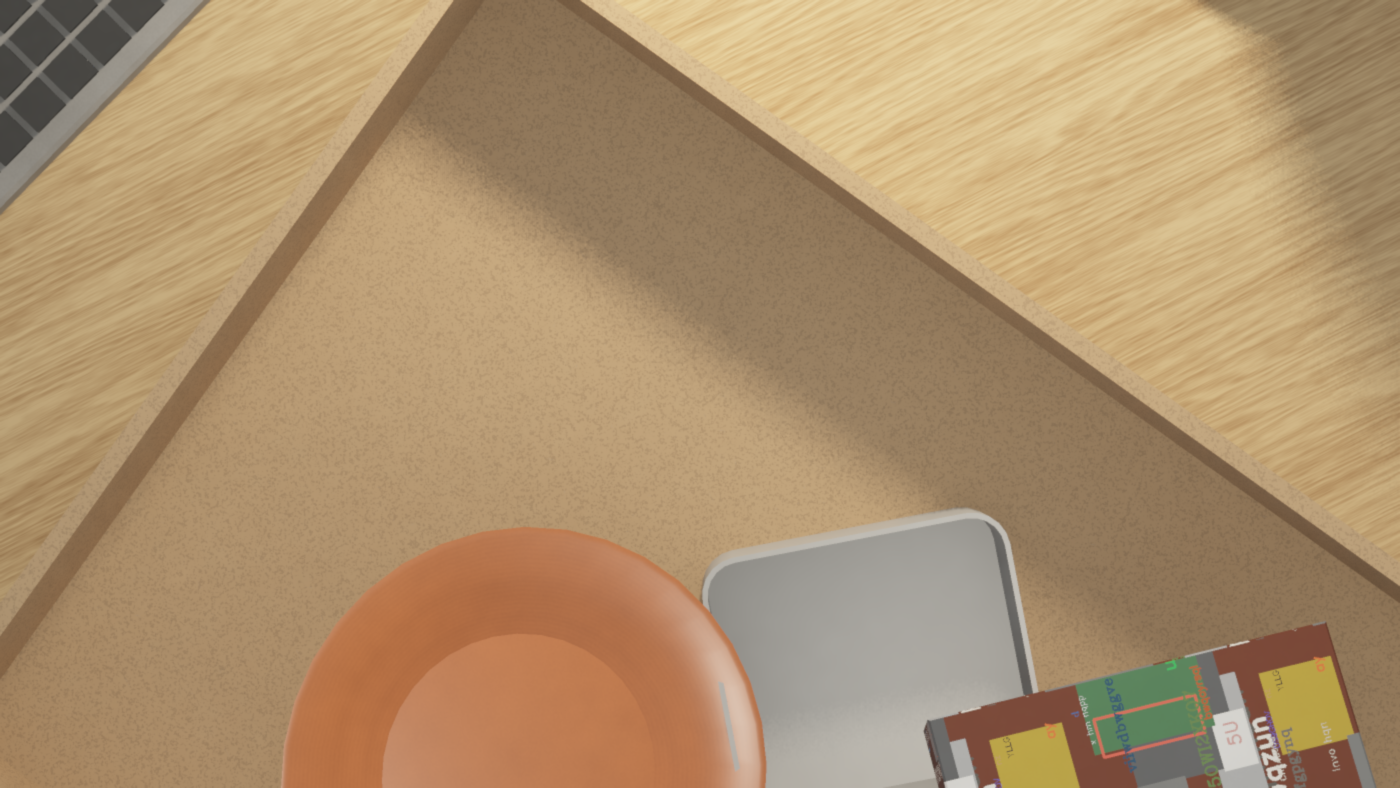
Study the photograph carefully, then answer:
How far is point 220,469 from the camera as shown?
1.176m

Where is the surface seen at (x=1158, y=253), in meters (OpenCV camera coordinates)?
(0.188, -0.058, 1.178)

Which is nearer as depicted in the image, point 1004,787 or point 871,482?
point 1004,787

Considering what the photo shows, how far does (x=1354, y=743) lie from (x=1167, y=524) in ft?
0.428

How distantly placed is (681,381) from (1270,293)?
0.245m

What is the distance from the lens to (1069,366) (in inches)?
46.13

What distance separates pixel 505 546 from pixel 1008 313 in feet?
0.716

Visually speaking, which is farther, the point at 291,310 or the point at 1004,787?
the point at 291,310

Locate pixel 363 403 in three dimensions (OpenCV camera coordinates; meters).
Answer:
(-0.138, 0.004, 1.175)

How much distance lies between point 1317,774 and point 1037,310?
20.5 centimetres

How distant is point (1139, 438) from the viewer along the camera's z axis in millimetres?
1176

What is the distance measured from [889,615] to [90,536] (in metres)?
0.324

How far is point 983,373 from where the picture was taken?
3.856 ft

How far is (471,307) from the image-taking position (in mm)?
1175

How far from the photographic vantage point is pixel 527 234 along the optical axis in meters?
1.175

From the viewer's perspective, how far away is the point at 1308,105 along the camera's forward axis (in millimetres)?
1178

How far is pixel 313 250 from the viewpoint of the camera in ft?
3.855

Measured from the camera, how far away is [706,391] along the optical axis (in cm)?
117.5

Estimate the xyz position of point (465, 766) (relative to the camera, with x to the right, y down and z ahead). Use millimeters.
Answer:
(-91, 144, 1110)

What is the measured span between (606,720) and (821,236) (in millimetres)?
216
